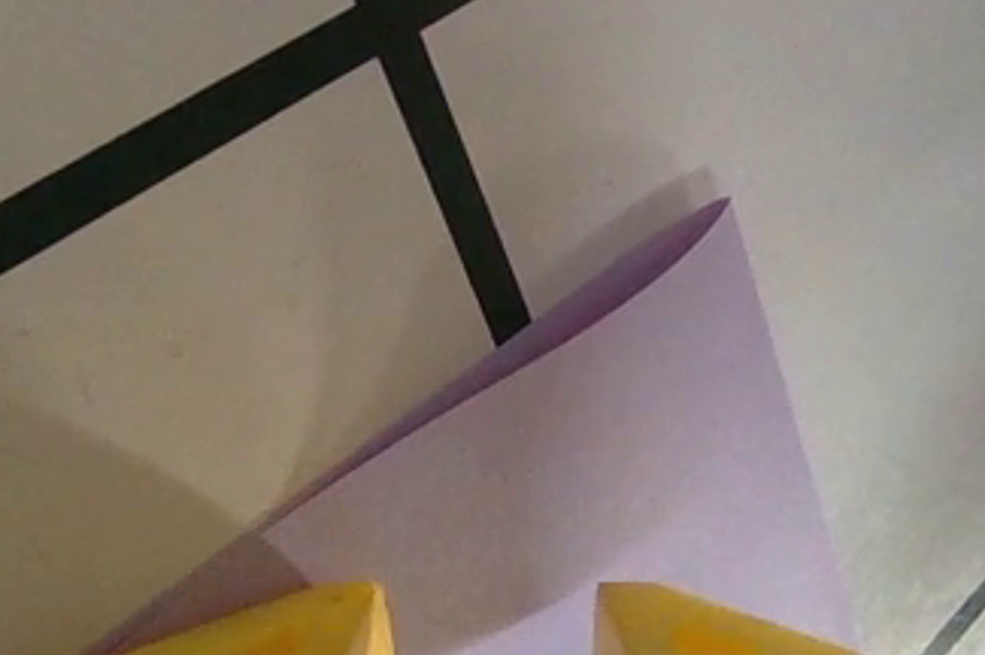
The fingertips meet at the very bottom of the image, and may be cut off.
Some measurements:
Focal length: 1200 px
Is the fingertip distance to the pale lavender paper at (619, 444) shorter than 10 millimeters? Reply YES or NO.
NO
